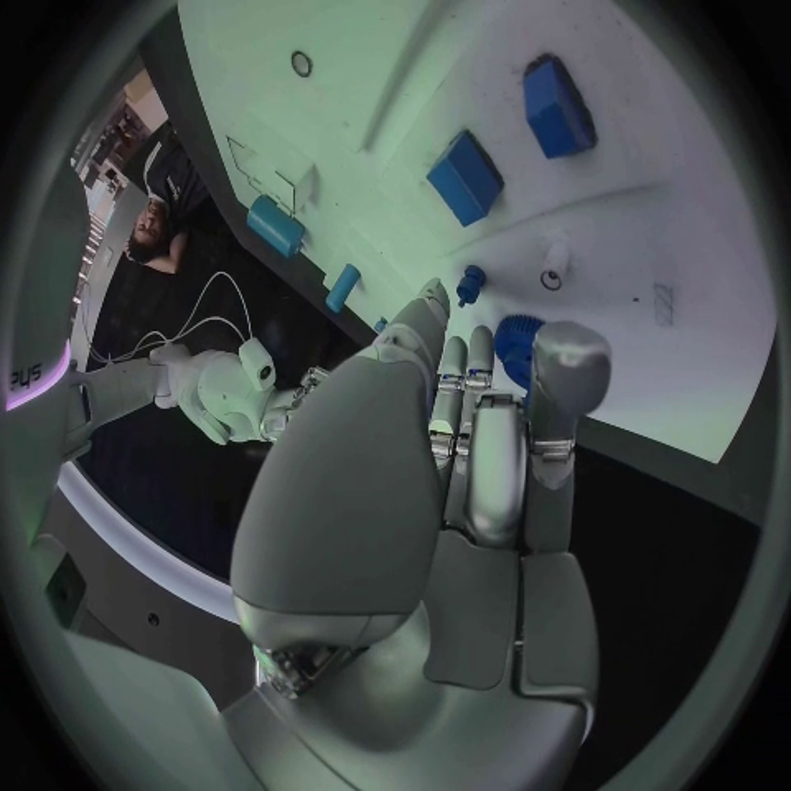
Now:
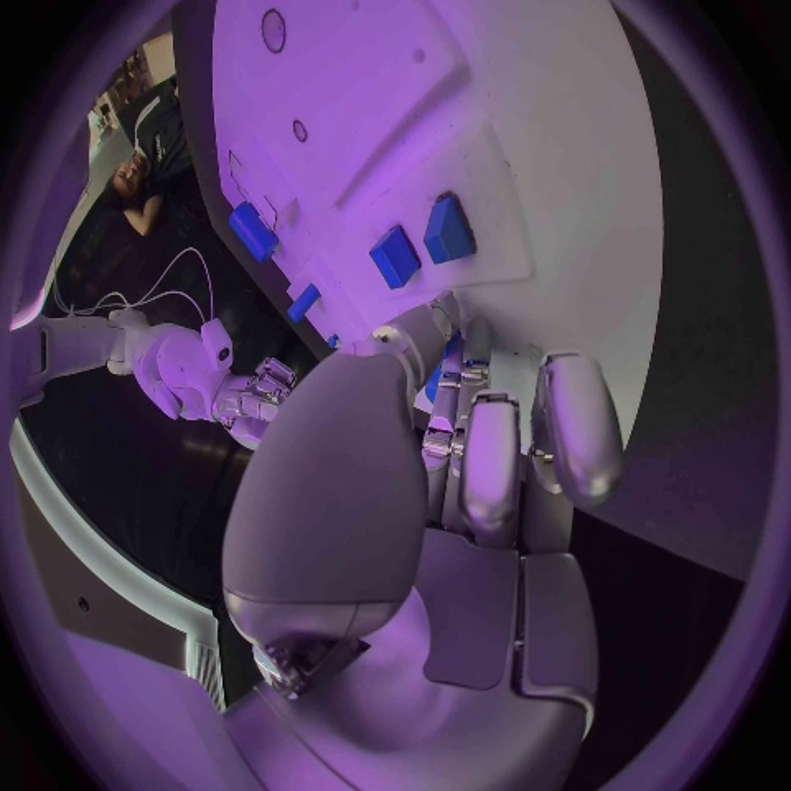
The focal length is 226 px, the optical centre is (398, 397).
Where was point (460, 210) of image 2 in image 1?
[567, 79]
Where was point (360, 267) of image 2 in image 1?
[407, 220]
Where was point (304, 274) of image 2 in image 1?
[337, 257]
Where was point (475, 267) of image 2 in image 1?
[591, 171]
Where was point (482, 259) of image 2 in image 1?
[602, 156]
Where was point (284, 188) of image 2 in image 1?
[296, 155]
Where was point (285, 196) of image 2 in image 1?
[301, 165]
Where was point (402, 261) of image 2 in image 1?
[481, 178]
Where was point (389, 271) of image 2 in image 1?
[465, 193]
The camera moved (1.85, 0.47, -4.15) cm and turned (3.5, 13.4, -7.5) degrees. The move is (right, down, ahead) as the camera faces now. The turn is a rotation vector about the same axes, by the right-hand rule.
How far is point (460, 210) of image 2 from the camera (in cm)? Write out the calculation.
Same point in image 1: (567, 79)
Lens distortion: too large to triangulate
Depth ≈ 8.0 cm
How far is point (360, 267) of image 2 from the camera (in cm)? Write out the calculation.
Same point in image 1: (407, 220)
Lens distortion: too large to triangulate
Depth ≈ 17.2 cm
